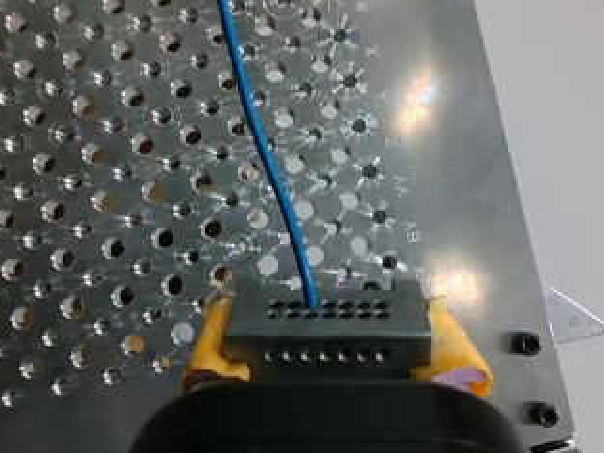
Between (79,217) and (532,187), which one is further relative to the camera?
(532,187)

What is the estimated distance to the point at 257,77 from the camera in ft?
0.812

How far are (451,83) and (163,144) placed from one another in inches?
4.95

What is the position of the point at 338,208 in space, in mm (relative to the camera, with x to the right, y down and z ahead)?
(15, -8, 244)

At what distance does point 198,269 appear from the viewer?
0.239m

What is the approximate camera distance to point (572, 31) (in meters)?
0.270

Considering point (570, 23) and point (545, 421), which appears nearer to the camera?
point (545, 421)

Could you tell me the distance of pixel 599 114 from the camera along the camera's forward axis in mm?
268

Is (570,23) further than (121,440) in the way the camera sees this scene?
Yes

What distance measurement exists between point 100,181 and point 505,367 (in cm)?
18.5

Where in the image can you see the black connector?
(328, 331)

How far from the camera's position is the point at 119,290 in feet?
0.777

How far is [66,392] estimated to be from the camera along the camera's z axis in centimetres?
23.2

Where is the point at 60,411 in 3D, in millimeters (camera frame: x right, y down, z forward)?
(-96, 74, 231)

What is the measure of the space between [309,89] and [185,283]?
9.7 centimetres

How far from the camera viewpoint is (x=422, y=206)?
9.67 inches

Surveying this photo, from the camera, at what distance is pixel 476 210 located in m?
0.246

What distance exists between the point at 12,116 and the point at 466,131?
19.0 centimetres
